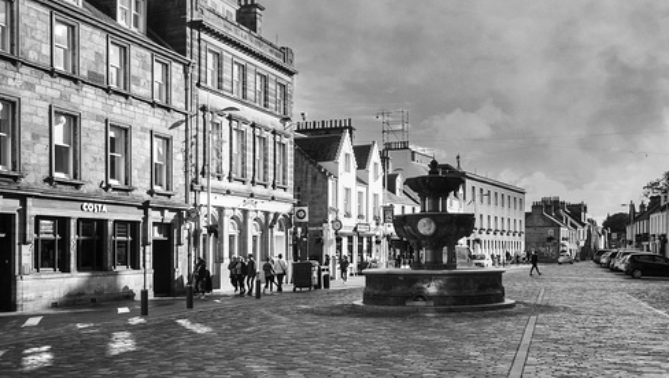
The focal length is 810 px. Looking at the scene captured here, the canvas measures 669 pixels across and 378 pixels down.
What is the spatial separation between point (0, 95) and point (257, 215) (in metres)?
17.8

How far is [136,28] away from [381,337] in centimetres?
2193

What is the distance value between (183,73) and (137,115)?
3956 mm

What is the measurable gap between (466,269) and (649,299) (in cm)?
796

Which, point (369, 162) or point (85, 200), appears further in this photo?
point (369, 162)

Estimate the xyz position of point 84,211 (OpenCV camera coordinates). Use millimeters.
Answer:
(-8603, 841, 29346)

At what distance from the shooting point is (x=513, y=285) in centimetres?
3923

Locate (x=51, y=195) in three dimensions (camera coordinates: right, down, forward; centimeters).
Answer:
(-909, 26, 2757)

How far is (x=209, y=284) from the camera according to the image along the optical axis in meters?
34.6

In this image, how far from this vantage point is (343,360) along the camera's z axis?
12.5 meters

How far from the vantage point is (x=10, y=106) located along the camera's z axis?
87.5 ft

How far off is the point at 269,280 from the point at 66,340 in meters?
19.8

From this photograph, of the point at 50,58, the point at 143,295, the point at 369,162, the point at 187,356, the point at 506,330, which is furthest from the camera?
the point at 369,162

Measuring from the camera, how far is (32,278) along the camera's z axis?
87.9 ft

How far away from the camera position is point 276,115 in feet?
145

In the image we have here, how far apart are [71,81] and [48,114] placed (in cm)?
165

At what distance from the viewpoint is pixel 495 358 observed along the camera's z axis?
41.5 feet

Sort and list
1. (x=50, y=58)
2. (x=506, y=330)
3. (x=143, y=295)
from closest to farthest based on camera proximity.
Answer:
(x=506, y=330), (x=143, y=295), (x=50, y=58)

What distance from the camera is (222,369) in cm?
1200

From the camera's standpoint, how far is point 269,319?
20952mm

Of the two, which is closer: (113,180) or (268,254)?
(113,180)

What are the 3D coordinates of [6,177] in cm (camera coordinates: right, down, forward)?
(-992, -30, 2611)

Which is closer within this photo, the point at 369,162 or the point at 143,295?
the point at 143,295
